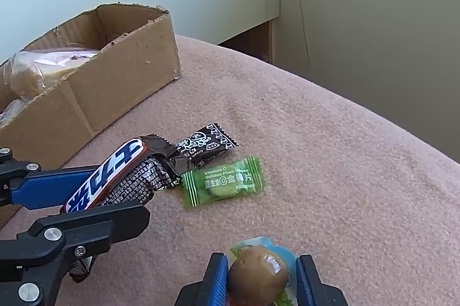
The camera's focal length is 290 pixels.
> Estimate the camera's range to the pink cloth.
(1) 7 centimeters
(2) 14 centimeters
(3) 3 centimeters
(4) 2 centimeters
2
> What is the length of the green candy at its widest or tallest, whichever is longer?
(1) 5 centimeters
(2) 2 centimeters
(3) 3 centimeters
1
> The brown egg-shaped snack — how wide is it in reality?
(1) 1 centimeter
(2) 2 centimeters
2
> what's the real distance the pink cloth seen at (421, 244) to the green candy seen at (214, 183)
(1) 8 centimeters
(2) 12 centimeters
2
> If I drew a straight line from the cardboard box seen at (137, 60) to the brown egg-shaped snack seen at (257, 277), how long would it be?
(1) 18 centimeters
(2) 9 centimeters
1
